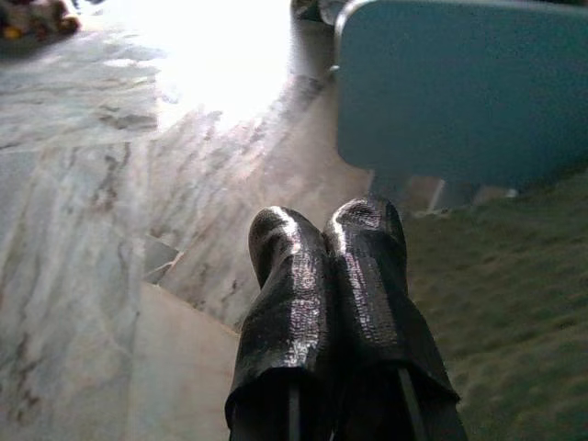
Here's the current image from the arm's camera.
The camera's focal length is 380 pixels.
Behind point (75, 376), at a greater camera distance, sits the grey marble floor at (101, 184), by 0.240m.
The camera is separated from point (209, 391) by 0.724m.
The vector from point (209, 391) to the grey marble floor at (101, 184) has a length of 0.592m.
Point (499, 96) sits 0.369m from the camera.
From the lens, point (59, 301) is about 0.803m away.
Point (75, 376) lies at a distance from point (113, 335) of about 0.094m.
